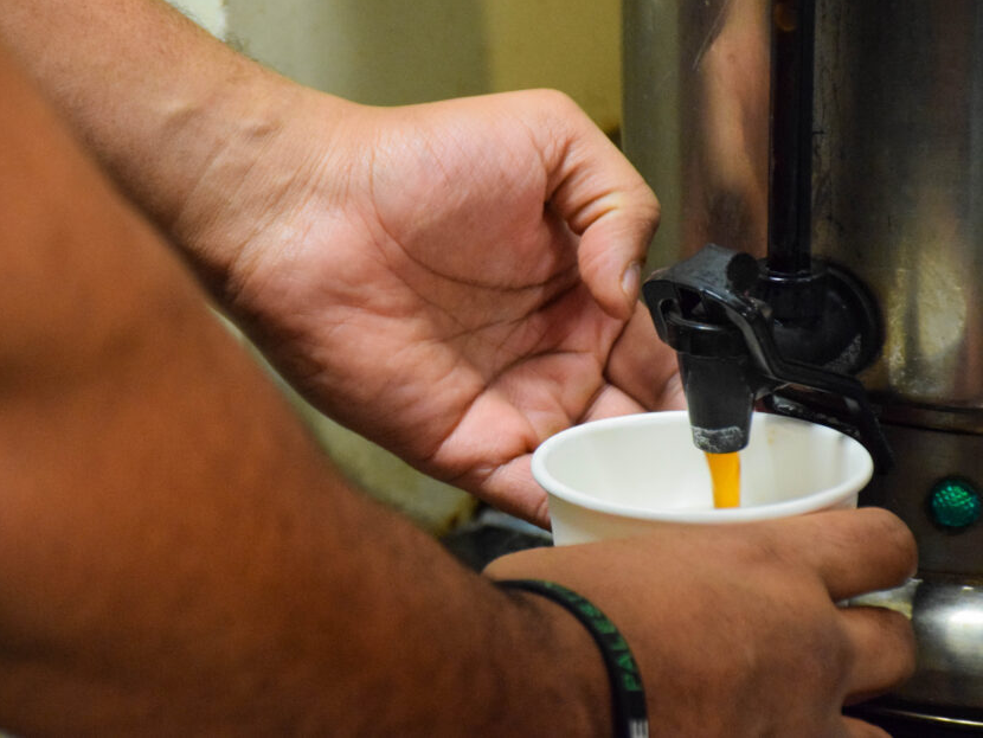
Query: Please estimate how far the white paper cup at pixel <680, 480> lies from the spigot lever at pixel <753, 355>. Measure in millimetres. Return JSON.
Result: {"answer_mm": 62}
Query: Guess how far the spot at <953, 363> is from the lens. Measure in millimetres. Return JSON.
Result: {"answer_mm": 454}
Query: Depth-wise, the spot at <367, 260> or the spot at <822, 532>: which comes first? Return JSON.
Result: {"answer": "spot at <822, 532>"}
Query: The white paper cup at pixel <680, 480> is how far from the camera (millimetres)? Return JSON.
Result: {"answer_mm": 478}
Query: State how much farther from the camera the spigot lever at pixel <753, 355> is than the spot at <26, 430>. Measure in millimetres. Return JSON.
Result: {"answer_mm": 116}
